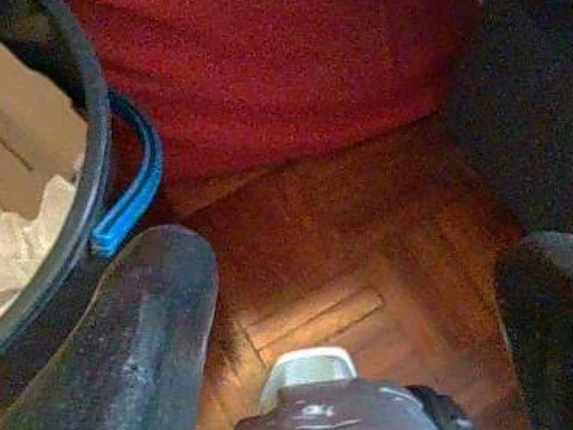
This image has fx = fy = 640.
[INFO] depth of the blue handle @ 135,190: 0.326 m.
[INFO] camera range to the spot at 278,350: 0.560 m.
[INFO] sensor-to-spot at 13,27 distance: 0.400 m.
